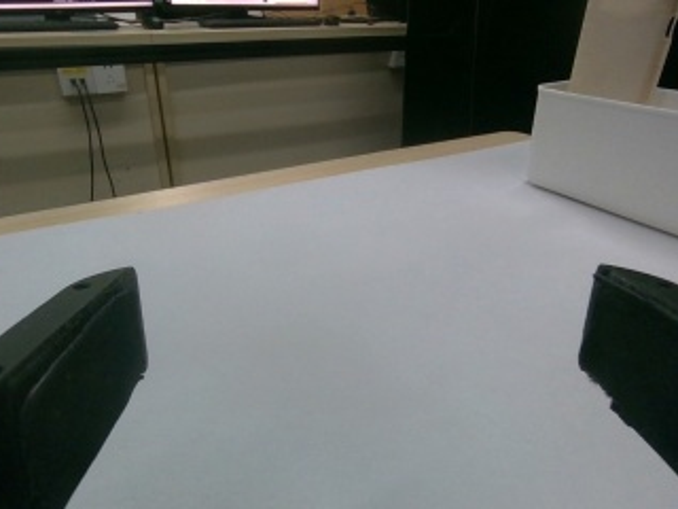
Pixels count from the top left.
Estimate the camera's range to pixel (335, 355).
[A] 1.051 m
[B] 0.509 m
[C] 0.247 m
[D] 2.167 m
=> C
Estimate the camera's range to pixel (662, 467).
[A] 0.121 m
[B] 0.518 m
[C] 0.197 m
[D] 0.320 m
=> C
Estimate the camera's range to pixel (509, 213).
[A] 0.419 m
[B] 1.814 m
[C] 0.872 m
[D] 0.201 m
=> A
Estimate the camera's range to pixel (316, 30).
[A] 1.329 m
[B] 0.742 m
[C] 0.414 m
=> A
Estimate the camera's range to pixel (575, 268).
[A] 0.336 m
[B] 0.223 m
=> A
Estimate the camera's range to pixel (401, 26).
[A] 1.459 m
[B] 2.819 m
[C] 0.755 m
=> A
